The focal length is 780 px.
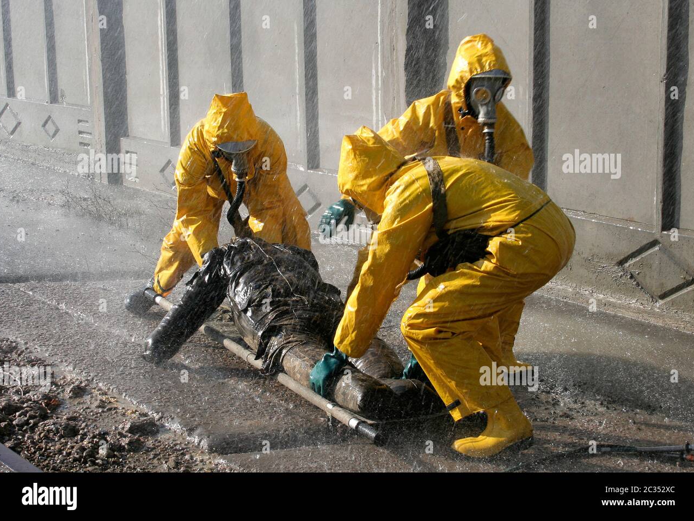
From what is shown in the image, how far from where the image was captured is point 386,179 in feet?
10.8

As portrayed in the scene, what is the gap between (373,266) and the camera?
3.20 metres

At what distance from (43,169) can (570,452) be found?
35.7 feet

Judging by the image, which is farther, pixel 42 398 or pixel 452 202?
pixel 42 398

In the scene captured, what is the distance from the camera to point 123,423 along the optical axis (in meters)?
3.66

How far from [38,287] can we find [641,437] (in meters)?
4.36

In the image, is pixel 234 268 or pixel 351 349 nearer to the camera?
pixel 351 349

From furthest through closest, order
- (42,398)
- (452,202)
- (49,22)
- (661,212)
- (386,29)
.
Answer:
1. (49,22)
2. (386,29)
3. (661,212)
4. (42,398)
5. (452,202)

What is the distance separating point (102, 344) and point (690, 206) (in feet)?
12.8

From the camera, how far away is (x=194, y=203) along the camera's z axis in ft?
16.6

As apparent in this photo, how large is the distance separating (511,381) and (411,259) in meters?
1.20

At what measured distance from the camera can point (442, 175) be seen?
3.18 meters

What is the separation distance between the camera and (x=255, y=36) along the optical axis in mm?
8799

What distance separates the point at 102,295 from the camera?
5.75 m

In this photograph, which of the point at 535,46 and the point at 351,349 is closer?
the point at 351,349

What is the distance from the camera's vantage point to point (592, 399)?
397cm

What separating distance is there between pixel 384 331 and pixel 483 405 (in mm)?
1807

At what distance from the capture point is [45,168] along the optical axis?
1239cm

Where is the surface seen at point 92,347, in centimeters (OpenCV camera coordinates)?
(-151, 52, 466)

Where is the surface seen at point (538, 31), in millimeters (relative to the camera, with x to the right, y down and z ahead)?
(1446, -1732, 5923)

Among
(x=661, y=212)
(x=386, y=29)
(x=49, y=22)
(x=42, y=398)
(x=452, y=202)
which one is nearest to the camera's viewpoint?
(x=452, y=202)

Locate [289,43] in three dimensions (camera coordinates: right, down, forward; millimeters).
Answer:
(-611, -2298, 8298)

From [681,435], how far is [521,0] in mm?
3734
